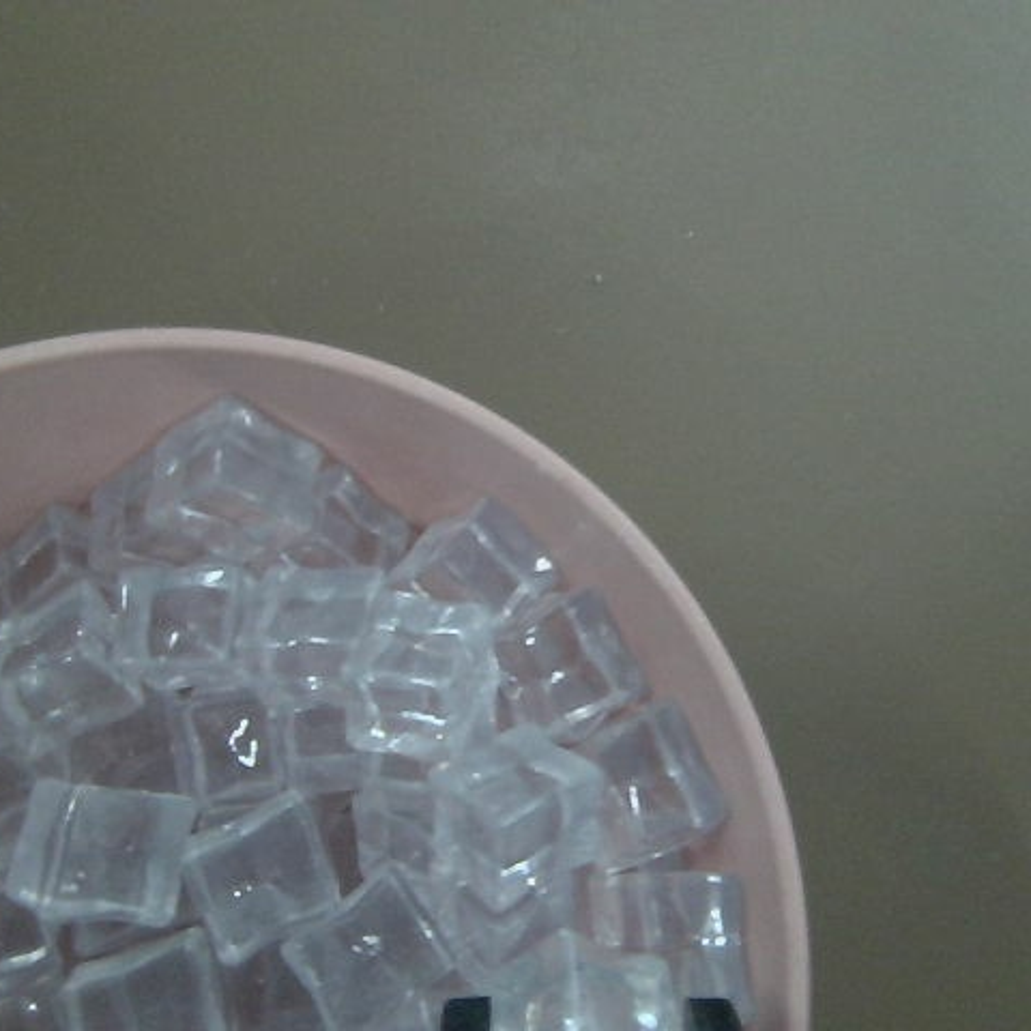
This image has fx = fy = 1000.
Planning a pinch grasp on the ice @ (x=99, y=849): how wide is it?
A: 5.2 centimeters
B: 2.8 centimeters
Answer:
B
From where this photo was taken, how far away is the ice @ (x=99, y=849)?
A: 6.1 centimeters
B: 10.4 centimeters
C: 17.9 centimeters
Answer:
C
